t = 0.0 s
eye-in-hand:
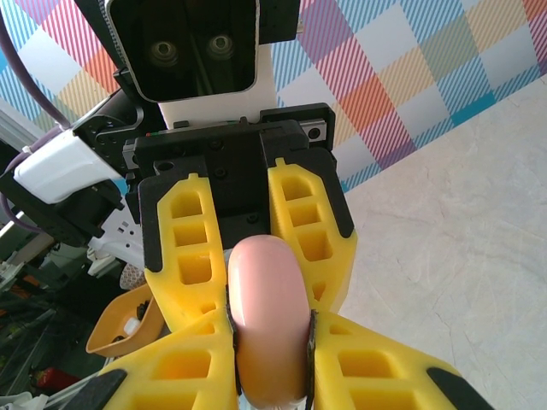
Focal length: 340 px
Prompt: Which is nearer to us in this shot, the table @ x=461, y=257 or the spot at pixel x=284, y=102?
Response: the table @ x=461, y=257

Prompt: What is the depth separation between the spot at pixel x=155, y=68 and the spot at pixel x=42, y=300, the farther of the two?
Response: 126.6 in

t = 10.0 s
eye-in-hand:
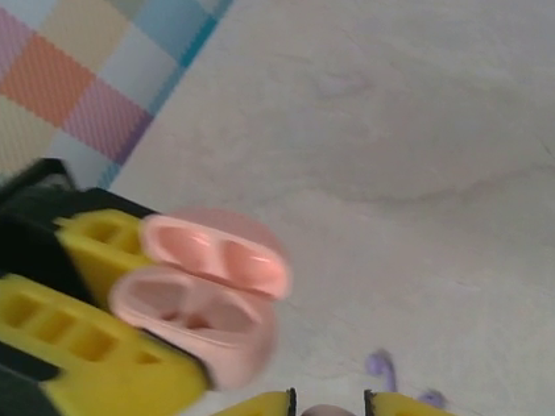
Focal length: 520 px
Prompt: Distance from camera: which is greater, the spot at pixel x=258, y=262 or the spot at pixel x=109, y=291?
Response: the spot at pixel x=109, y=291

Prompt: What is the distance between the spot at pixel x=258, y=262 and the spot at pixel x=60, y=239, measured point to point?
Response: 2.7 in

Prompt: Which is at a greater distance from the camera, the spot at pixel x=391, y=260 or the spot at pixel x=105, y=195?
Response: the spot at pixel x=391, y=260

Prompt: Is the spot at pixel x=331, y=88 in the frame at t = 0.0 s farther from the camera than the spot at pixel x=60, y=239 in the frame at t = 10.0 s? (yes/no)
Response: yes

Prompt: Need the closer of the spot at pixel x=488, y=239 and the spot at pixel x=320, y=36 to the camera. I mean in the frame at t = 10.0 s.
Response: the spot at pixel x=488, y=239

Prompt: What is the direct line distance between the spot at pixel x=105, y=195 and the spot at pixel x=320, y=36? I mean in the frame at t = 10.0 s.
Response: 17.9 in

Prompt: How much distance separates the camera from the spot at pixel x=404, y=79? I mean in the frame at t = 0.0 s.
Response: 25.8 in

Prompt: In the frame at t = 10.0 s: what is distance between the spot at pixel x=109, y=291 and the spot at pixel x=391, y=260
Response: 10.7 in

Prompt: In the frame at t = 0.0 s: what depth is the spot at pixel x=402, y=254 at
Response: 21.0 in

